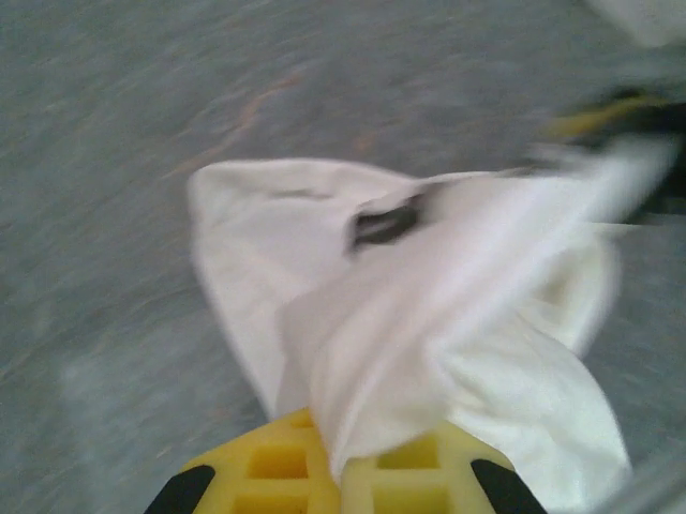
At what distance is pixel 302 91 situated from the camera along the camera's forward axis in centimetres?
41.5

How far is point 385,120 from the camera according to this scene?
41.9cm

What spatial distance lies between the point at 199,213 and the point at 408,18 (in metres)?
0.328

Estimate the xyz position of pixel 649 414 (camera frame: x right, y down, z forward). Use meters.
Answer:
(0.268, 0.135, 0.359)

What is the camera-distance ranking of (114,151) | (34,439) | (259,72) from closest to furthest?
(34,439), (114,151), (259,72)

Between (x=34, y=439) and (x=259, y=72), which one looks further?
(x=259, y=72)

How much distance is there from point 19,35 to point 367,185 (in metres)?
0.347

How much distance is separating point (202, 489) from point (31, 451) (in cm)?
29.8

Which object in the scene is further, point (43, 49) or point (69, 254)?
point (43, 49)

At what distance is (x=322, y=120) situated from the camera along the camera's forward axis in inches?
16.00

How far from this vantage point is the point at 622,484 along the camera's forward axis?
13.09 inches

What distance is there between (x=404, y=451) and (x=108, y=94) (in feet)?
1.366

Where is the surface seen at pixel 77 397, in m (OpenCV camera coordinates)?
(-0.183, 0.098, 0.293)

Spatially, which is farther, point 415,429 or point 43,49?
point 43,49

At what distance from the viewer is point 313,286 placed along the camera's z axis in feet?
1.107

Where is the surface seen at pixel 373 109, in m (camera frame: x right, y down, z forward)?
(0.036, -0.149, 0.421)

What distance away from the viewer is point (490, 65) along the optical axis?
0.470 metres

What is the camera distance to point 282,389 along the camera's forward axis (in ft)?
1.022

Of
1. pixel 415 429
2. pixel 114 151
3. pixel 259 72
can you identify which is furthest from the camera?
pixel 259 72

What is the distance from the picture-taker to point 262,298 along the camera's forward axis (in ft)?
1.090

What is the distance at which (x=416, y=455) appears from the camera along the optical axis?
2.93 inches

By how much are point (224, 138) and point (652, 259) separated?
1.416 feet

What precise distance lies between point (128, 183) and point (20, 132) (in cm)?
10.1
